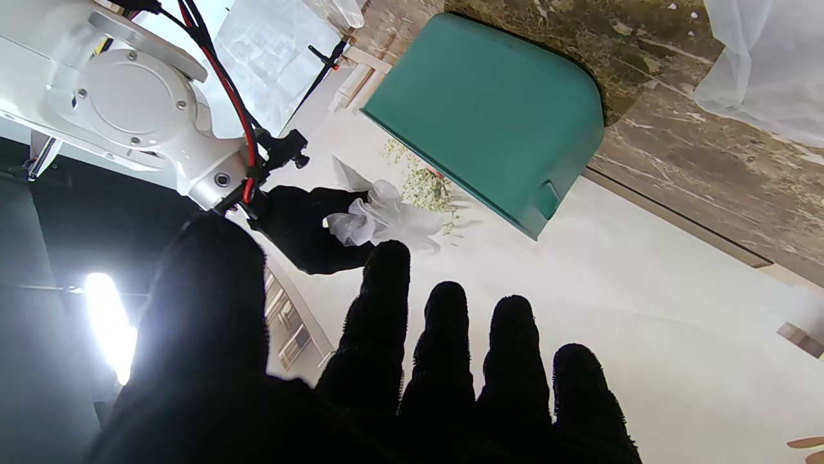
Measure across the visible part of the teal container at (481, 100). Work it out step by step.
Real size ≈ 14.2 cm
Opposite edges: (447, 176), (540, 47)
Apparent size = √((540 − 447)² + (176 − 47)²) = 159 px
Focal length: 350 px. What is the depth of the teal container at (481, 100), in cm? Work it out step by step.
Depth = focal length × real size ÷ apparent size = 350 × 14.2 ÷ 159 = 31.3 cm
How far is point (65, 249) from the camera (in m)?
2.734
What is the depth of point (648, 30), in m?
0.223
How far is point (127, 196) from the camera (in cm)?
309.6
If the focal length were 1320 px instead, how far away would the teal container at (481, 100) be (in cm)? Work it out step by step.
Depth = focal length × real size ÷ apparent size = 1320 × 14.2 ÷ 159 = 117.9 cm
